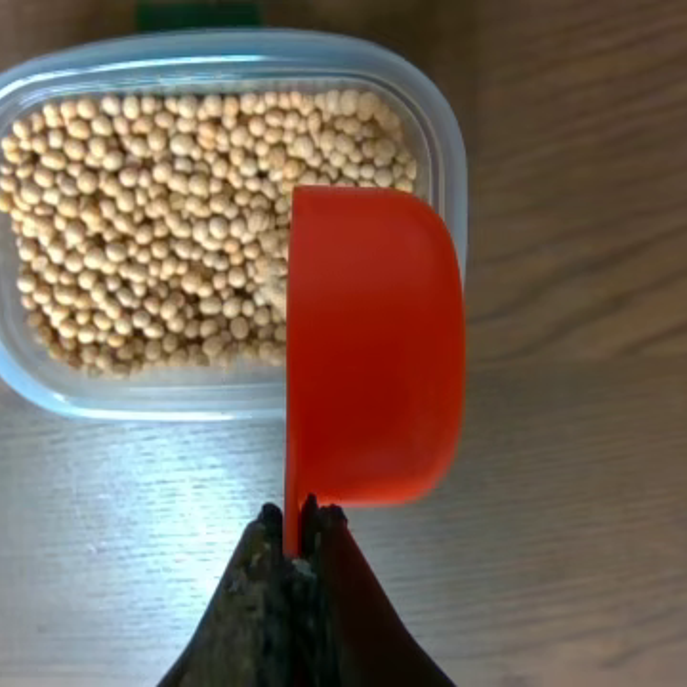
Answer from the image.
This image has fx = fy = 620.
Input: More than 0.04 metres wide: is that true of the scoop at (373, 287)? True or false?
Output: false
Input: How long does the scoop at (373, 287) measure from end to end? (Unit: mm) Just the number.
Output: 54
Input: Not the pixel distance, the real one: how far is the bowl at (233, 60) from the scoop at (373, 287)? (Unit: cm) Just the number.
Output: 11.0
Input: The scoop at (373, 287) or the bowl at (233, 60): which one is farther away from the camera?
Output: bowl
